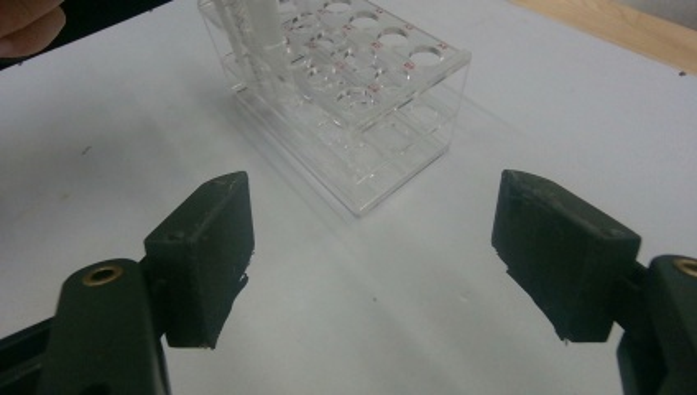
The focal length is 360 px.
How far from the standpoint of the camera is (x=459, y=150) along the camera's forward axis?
23.7 centimetres

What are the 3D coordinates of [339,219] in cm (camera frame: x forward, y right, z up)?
(21.4, -0.5, -1.3)

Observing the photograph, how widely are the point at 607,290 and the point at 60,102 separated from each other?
37.3 cm

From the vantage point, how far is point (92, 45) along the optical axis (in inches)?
13.06

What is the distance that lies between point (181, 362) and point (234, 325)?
0.03 meters

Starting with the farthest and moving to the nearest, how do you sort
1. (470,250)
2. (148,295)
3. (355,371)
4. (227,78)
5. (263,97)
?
(227,78)
(263,97)
(470,250)
(355,371)
(148,295)

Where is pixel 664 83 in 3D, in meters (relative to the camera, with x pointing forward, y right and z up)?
(0.258, 0.230, 0.083)

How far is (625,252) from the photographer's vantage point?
0.07m

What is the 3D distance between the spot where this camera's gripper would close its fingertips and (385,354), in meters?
0.09

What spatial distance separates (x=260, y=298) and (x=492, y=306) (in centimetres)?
12.0

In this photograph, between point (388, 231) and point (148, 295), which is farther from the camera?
point (388, 231)

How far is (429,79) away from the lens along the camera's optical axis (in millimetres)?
170

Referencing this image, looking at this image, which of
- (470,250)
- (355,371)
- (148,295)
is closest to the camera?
(148,295)

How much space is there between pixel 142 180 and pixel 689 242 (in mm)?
328

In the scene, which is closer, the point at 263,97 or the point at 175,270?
the point at 175,270

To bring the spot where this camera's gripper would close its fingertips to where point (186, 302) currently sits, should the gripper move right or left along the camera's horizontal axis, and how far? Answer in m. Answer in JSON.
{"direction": "left", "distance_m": 0.041}

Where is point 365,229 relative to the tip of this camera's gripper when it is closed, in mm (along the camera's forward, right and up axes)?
(97, 1, -12)

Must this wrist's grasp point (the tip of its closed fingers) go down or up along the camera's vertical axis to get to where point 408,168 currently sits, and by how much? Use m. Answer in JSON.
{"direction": "up", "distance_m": 0.025}

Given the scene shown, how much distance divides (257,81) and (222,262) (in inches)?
7.02

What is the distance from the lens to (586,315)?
0.07 meters

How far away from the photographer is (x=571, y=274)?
76mm

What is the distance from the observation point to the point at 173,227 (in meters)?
0.07

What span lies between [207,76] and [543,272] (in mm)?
293

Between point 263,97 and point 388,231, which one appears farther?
point 263,97

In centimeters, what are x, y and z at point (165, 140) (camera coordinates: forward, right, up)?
(25.9, -13.3, 4.1)

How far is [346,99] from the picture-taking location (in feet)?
0.56

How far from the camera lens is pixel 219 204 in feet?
0.27
